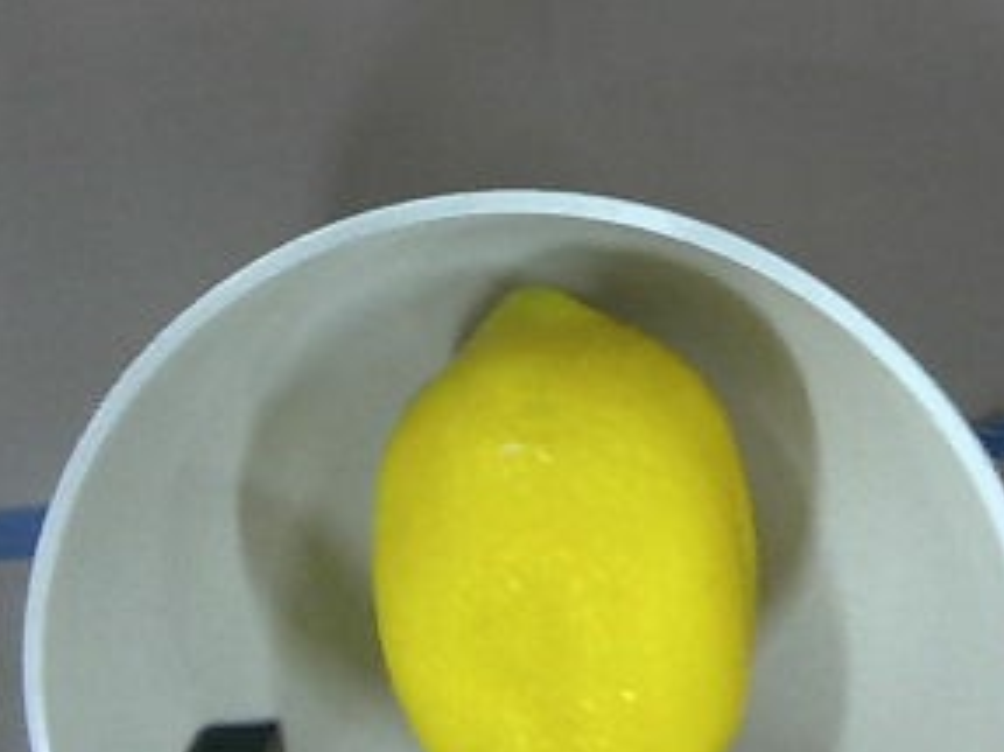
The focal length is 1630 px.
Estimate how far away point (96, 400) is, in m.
0.31
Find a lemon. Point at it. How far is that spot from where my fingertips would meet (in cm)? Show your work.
Where the fingertips would meet: pixel (770, 750), depth ≈ 16.0 cm
Lemon: pixel (561, 522), depth ≈ 24.0 cm
Forward = object depth - fingertip depth = 24.0 - 16.0 = 8.0 cm
Right of the fingertips ≈ -2.5 cm
Down from the fingertips ≈ -0.5 cm
Total distance = √(forward² + right² + down²) = √(8.0² + (-2.5)² + (-0.5)²) = 8.4 cm
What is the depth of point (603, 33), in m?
0.29
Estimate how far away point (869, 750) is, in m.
0.28
